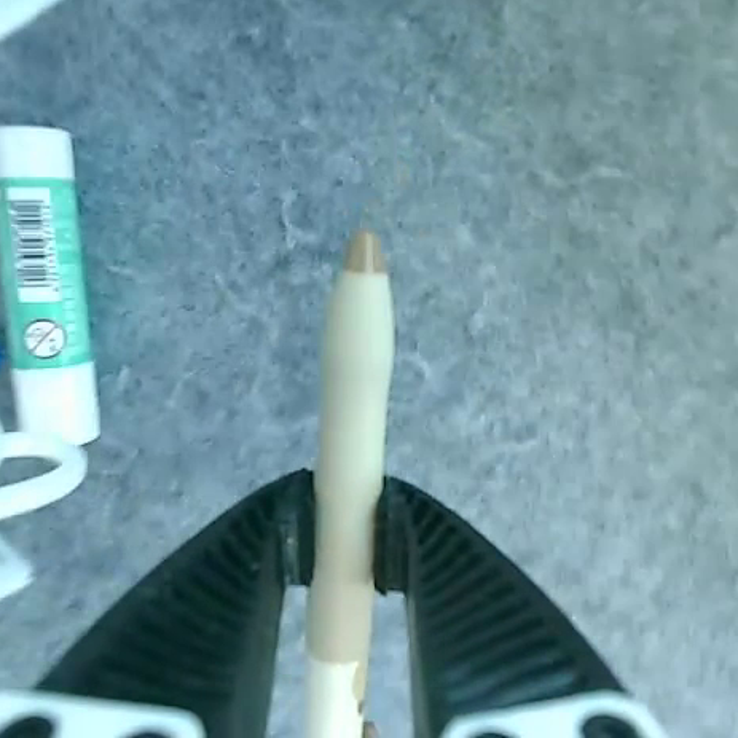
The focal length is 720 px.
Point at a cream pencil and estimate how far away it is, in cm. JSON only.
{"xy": [354, 373], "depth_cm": 11.6}
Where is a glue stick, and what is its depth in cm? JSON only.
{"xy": [42, 278], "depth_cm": 18.3}
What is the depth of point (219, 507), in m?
0.214
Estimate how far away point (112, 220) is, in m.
0.197
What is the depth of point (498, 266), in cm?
20.7
